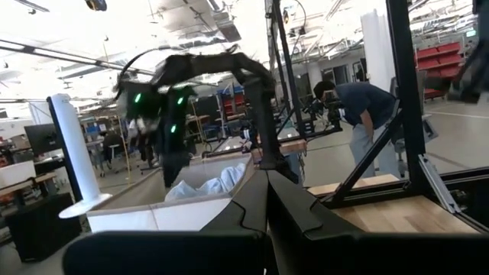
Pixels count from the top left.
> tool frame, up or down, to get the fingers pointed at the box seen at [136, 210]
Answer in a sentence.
It's down in the gripper's frame.
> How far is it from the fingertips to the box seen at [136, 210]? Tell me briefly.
375 mm from the fingertips.
